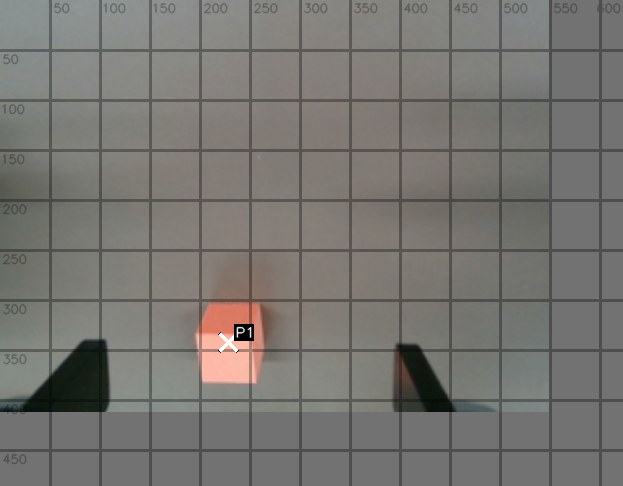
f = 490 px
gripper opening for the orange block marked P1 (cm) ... 7.7
